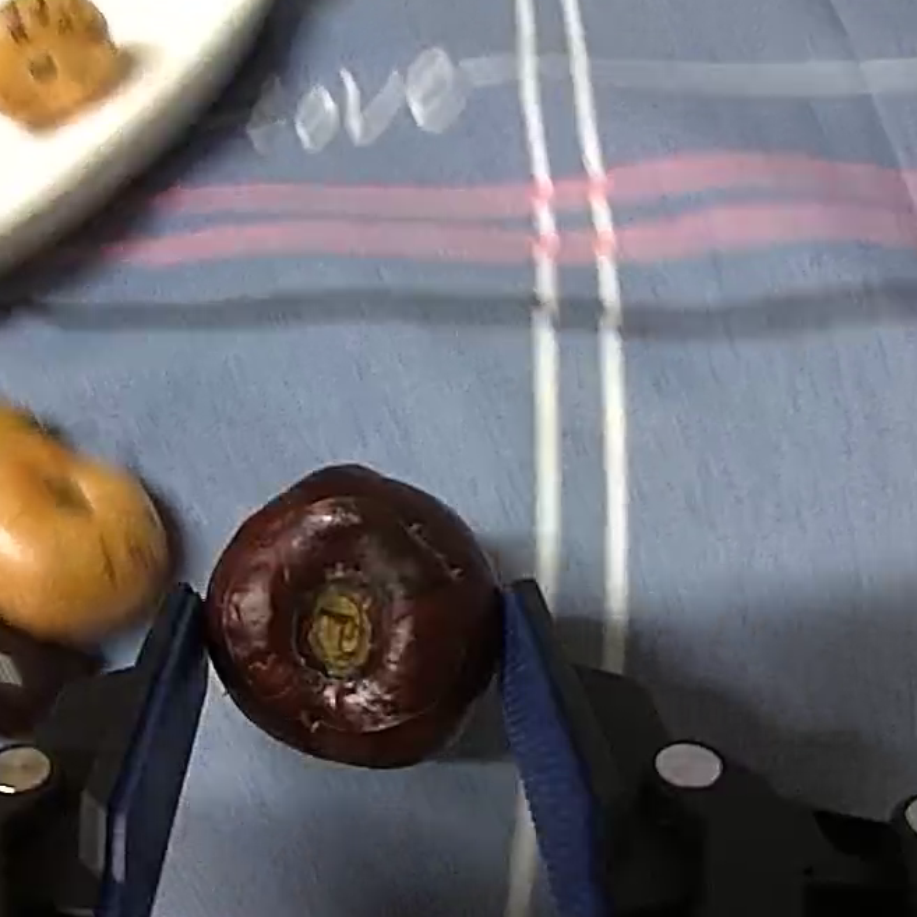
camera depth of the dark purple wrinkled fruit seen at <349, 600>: 109 millimeters
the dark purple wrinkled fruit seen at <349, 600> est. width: 40 millimeters
